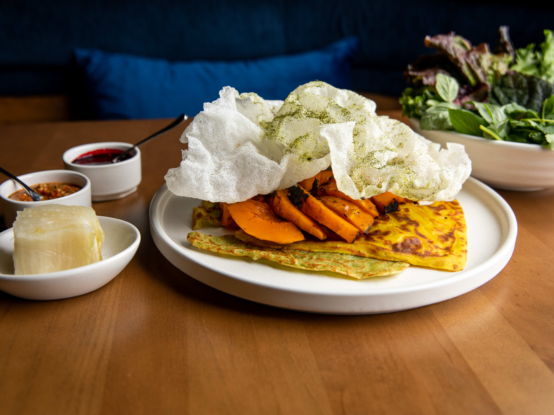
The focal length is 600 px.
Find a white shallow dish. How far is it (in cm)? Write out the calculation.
Pixel: (335, 285)
Opposite edges: (172, 263), (507, 260)
Apparent size = sqrt((507 - 172)^2 + (263 - 260)^2) = 335 px
Actual size: about 23.6 cm
Distance from the camera = focal length * actual size / apparent size = 600 * 23.6 / 335 = 42.3 cm
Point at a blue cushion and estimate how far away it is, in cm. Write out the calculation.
Pixel: (201, 79)
Opposite edges: (88, 88), (349, 66)
Apparent size = sqrt((349 - 88)^2 + (88 - 66)^2) = 262 px
Actual size: about 46.0 cm
Distance from the camera = focal length * actual size / apparent size = 600 * 46.0 / 262 = 105.3 cm
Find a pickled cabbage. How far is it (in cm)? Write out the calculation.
Pixel: (55, 238)
Opposite edges: (14, 246), (103, 231)
Apparent size = sqrt((103 - 14)^2 + (246 - 231)^2) = 90 px
Actual size: about 6.0 cm
Distance from the camera = focal length * actual size / apparent size = 600 * 6.0 / 90 = 40.0 cm
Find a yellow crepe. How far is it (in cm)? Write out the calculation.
Pixel: (401, 237)
Opposite edges: (238, 238), (466, 233)
Apparent size = sqrt((466 - 238)^2 + (238 - 233)^2) = 228 px
Actual size: about 17.4 cm
Distance from the camera = focal length * actual size / apparent size = 600 * 17.4 / 228 = 45.8 cm
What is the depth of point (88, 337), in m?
0.384
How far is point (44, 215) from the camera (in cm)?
40.5
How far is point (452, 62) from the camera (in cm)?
70.3
